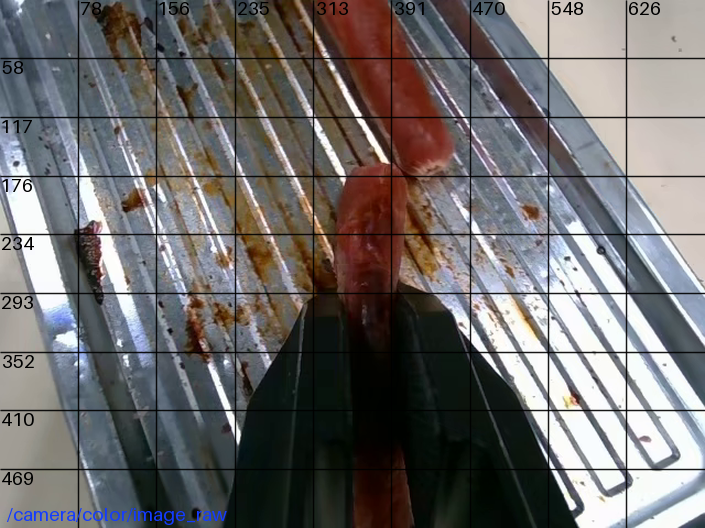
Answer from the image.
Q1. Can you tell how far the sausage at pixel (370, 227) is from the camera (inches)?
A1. 3.5 inches

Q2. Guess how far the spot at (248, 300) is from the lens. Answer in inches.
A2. 4.5 inches

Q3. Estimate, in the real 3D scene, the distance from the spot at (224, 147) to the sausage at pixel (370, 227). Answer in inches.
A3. 2.5 inches

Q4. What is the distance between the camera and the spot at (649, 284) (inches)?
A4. 4.7 inches

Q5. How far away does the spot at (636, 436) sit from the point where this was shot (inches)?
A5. 4.3 inches

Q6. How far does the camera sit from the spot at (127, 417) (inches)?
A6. 4.1 inches

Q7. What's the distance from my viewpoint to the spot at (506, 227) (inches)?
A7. 4.9 inches

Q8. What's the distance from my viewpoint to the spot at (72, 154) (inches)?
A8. 4.9 inches

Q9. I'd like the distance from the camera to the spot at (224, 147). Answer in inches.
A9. 5.1 inches

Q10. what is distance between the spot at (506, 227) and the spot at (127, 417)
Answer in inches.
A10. 4.4 inches

